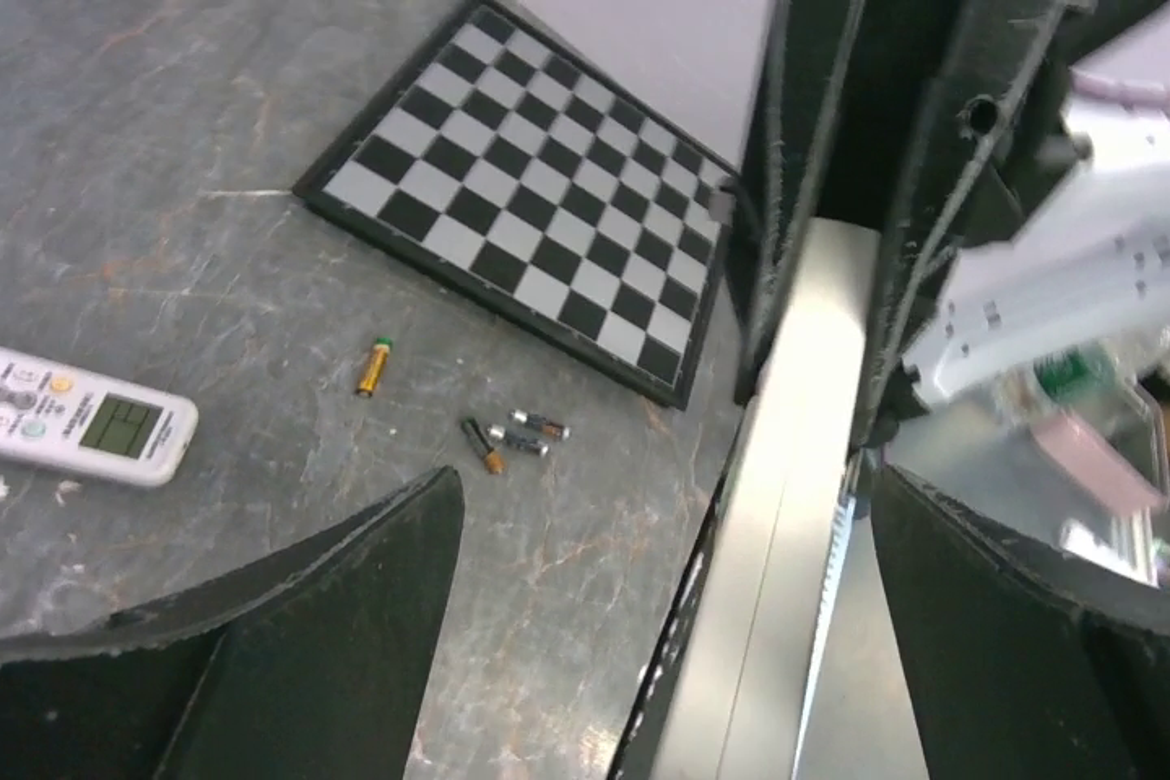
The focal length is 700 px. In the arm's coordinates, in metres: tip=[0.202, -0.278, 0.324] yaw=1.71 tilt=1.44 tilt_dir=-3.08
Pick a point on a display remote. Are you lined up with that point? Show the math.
Display remote: pixel (75, 423)
Where the gripper would land if lowered straight down: (395, 686)
Gap right in the picture ≈ -0.177 m
Gap up in the picture ≈ 0.107 m
Picture right, in the arm's axes = (cos(yaw), sin(yaw)) = (cos(1.71), sin(1.71)) = (-0.139, 0.990)
Picture up, in the arm's axes = (-sin(yaw), cos(yaw)) = (-0.990, -0.139)
Move = gap right × picture right + gap up × picture up = -0.177 × (-0.139, 0.990) + 0.107 × (-0.990, -0.139) = (-0.081, -0.190) m
New position = tip + move = (0.202, -0.278) + (-0.081, -0.190) = (0.121, -0.468) m
Length of the move = √((-0.081)² + (-0.190)²) = 0.207 m
Lined up (within 0.02 m)? 0.207 ≥ 0.02, so no
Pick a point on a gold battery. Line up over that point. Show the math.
Gold battery: pixel (372, 366)
Where the gripper would land if lowered straight down: (395, 686)
Gap right in the picture ≈ -0.050 m
Gap up in the picture ≈ 0.189 m
Picture right, in the arm's axes = (cos(yaw), sin(yaw)) = (cos(1.71), sin(1.71)) = (-0.139, 0.990)
Picture up, in the arm's axes = (-sin(yaw), cos(yaw)) = (-0.990, -0.139)
Move = gap right × picture right + gap up × picture up = -0.050 × (-0.139, 0.990) + 0.189 × (-0.990, -0.139) = (-0.180, -0.076) m
New position = tip + move = (0.202, -0.278) + (-0.180, -0.076) = (0.022, -0.354) m
Length of the move = √((-0.180)² + (-0.076)²) = 0.195 m
Lined up before moving (within 0.02 m)? 0.195 ≥ 0.02, so no
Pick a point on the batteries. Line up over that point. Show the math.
Batteries: pixel (511, 436)
Where the gripper would land if lowered straight down: (395, 686)
Gap right in the picture ≈ 0.045 m
Gap up in the picture ≈ 0.162 m
Picture right, in the arm's axes = (cos(yaw), sin(yaw)) = (cos(1.71), sin(1.71)) = (-0.139, 0.990)
Picture up, in the arm's axes = (-sin(yaw), cos(yaw)) = (-0.990, -0.139)
Move = gap right × picture right + gap up × picture up = 0.045 × (-0.139, 0.990) + 0.162 × (-0.990, -0.139) = (-0.167, 0.022) m
New position = tip + move = (0.202, -0.278) + (-0.167, 0.022) = (0.035, -0.256) m
Length of the move = √((-0.167)² + 0.022²) = 0.168 m
Lined up before moving (within 0.02 m)? 0.168 ≥ 0.02, so no
